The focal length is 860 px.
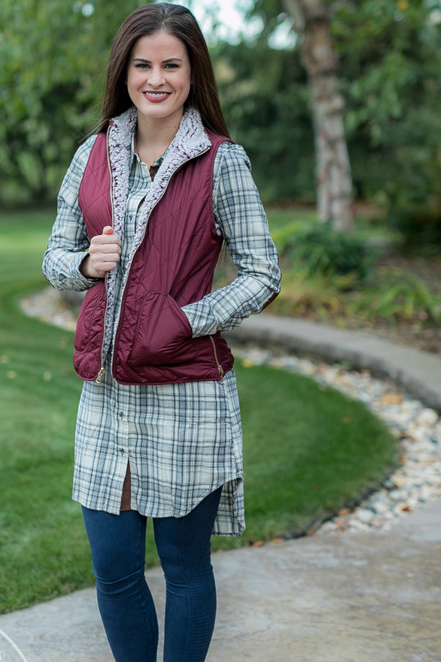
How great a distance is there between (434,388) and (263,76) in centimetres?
1678

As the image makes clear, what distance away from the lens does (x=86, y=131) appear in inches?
94.2

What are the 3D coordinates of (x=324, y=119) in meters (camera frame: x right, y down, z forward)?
(1.07, -2.17, 8.84)

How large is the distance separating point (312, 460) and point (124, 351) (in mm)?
2564

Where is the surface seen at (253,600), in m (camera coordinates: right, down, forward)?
(0.11, 0.90, 2.93)

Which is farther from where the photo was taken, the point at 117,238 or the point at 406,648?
the point at 406,648

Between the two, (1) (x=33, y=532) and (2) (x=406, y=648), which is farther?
(1) (x=33, y=532)

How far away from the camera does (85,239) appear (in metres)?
2.21

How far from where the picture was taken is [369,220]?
1238 cm

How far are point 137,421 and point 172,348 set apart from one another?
213 mm

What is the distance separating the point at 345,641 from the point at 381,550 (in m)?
0.71

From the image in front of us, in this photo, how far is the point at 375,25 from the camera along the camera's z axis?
8274 millimetres

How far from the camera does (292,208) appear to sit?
2248 cm

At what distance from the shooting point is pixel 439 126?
21.3 metres

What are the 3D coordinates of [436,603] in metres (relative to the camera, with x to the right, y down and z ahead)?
(0.71, 0.89, 2.94)

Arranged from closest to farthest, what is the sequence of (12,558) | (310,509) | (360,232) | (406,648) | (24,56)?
(406,648), (12,558), (310,509), (24,56), (360,232)

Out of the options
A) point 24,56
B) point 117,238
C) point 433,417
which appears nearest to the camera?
point 117,238

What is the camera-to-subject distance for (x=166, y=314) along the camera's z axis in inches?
75.8

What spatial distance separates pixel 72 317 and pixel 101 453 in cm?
624

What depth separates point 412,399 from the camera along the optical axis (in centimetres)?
561

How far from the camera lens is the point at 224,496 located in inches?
85.6

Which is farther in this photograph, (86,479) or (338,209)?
(338,209)

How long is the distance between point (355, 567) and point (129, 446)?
1485 millimetres
